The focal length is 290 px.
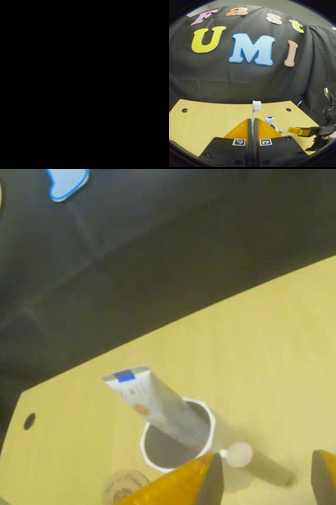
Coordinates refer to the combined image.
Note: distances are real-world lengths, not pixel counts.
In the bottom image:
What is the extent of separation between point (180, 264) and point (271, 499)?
507mm

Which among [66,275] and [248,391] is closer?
[248,391]

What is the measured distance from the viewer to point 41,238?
2.038 feet

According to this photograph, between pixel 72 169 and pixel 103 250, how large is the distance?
0.229 m

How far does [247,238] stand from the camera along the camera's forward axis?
527 millimetres

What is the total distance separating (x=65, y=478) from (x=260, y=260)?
24.08 inches

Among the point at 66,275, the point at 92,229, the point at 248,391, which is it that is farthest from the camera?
the point at 66,275

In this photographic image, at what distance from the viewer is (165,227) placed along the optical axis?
0.537 meters

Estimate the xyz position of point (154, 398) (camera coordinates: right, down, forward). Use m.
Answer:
(-0.013, 0.055, 0.225)

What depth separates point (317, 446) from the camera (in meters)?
0.240

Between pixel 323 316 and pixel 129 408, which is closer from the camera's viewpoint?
pixel 323 316

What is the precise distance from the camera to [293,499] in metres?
0.212

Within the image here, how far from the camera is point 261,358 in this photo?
1.268 feet

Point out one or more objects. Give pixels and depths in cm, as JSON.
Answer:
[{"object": "toothpaste", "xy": [154, 403], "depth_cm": 22.7}, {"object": "cup", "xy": [175, 438], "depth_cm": 25.7}, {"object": "coaster", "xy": [124, 485], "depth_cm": 34.6}]

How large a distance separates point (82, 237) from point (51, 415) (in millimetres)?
453

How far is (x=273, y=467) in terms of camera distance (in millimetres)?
191

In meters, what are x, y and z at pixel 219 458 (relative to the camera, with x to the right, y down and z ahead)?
(0.024, 0.077, 0.145)

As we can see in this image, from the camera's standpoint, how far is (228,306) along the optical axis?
54.2 cm
